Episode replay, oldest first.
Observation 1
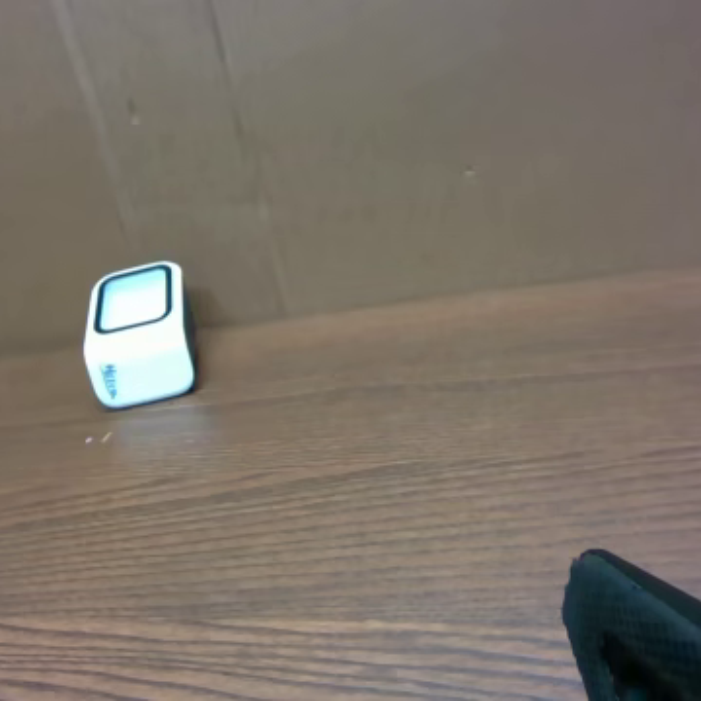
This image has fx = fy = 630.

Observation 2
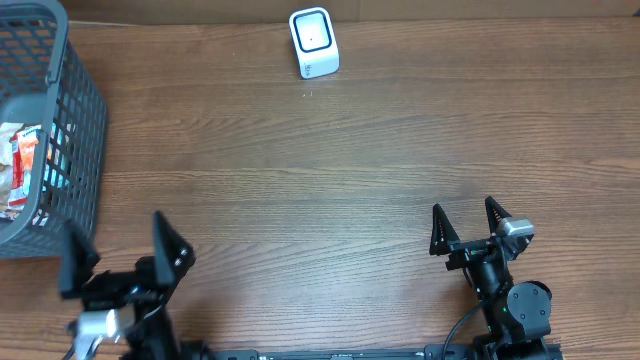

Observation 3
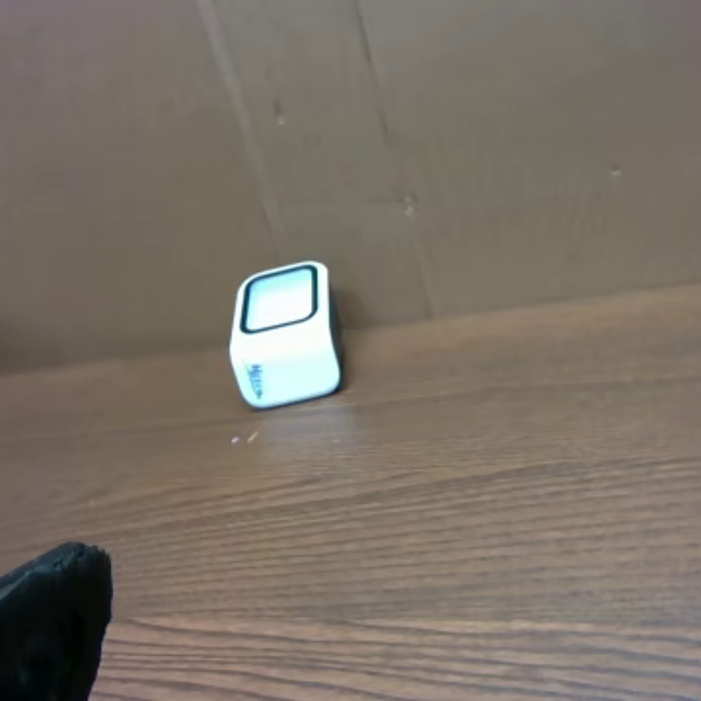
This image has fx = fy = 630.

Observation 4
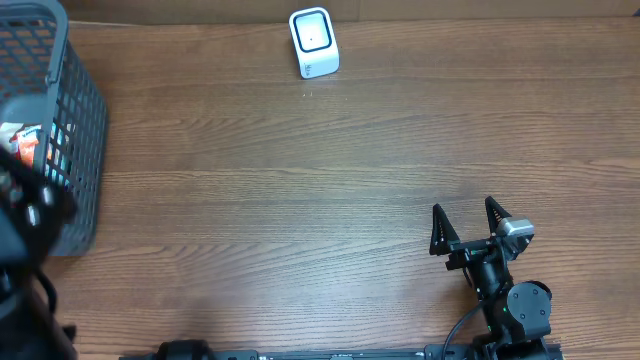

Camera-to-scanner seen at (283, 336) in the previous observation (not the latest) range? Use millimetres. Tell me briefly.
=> Roughly 536 mm from the viewpoint.
